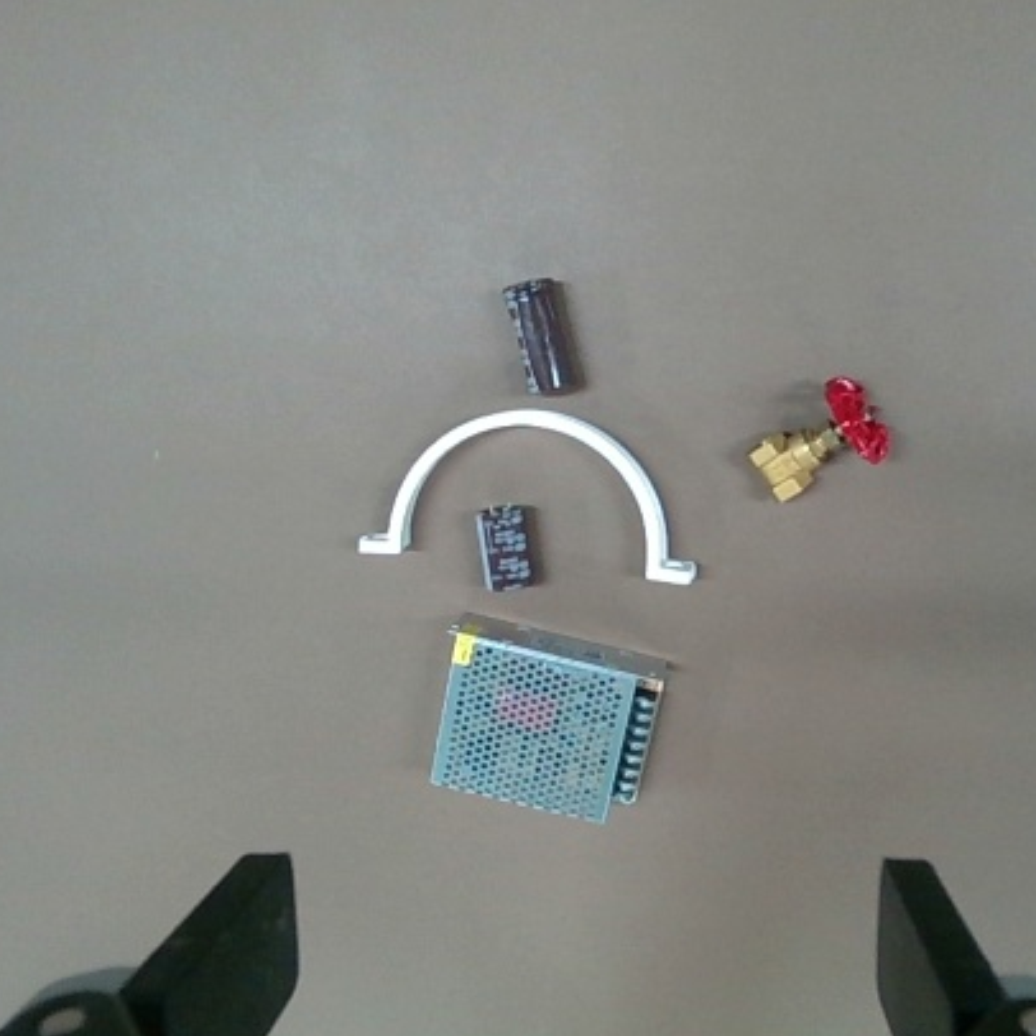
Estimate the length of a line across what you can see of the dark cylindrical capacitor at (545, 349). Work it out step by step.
Actual size: about 6.3 cm
Opposite edges: (528, 280), (556, 392)
Apparent size = sqrt((556 - 528)^2 + (392 - 280)^2) = 115 px
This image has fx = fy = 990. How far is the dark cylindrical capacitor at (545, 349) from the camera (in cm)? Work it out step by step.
Depth = focal length * actual size / apparent size = 990 * 6.3 / 115 = 54.2 cm
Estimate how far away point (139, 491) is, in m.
0.61
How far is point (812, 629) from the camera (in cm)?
59.9
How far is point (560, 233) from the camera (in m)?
0.56
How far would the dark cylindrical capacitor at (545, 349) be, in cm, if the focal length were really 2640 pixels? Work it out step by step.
Depth = focal length * actual size / apparent size = 2640 * 6.3 / 115 = 144.6 cm
